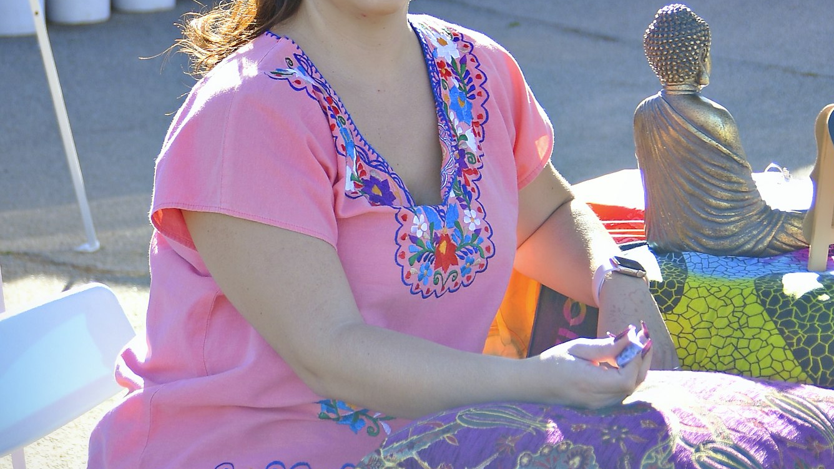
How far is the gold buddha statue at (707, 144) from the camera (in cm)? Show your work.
Edges: (681, 3), (715, 254)
Real size ≈ 39.3 cm
Size in pixels = √((715 − 681)² + (254 − 3)²) = 253 px
Focal length ≈ 1470 px
Distance from the camera = focal length × real size / size in pixels = 1470 × 39.3 / 253 = 228.3 cm
